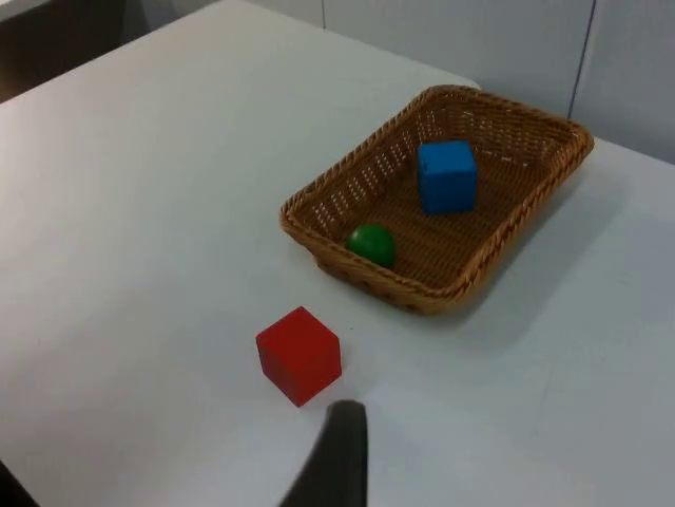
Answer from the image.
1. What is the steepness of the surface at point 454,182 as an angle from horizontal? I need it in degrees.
87
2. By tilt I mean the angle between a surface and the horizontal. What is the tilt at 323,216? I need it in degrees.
73
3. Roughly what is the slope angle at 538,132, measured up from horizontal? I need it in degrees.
77
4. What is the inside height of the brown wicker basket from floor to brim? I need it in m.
0.05
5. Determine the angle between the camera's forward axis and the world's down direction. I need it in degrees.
46
